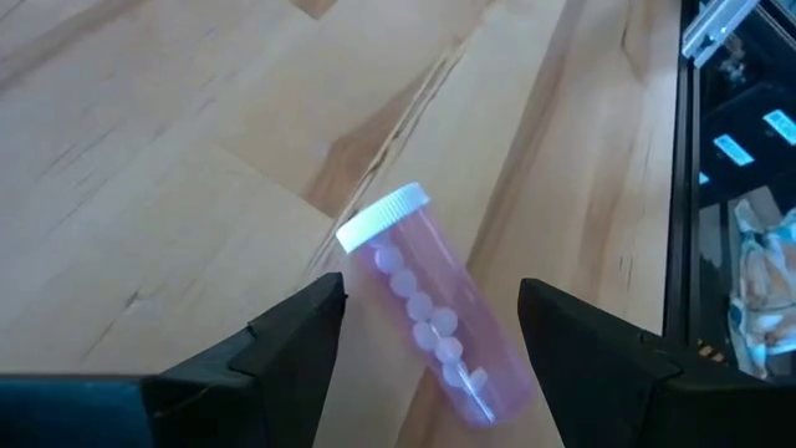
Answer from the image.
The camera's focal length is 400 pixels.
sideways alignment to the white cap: Left by 0.013 meters
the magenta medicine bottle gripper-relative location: Left by 0.001 meters, down by 0.004 meters, back by 0.000 meters
